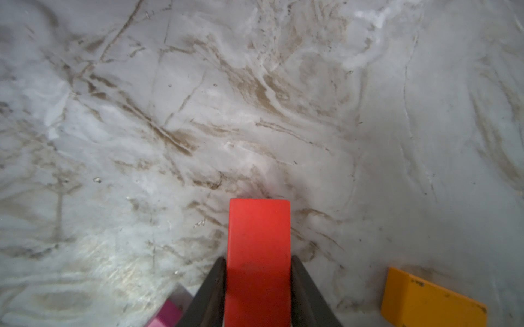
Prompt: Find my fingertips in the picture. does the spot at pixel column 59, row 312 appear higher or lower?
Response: Lower.

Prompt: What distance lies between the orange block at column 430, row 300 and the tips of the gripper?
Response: 4.3 inches.

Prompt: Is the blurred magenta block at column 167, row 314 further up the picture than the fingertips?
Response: No.

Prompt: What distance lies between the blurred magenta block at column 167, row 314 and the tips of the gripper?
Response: 2.0 inches.

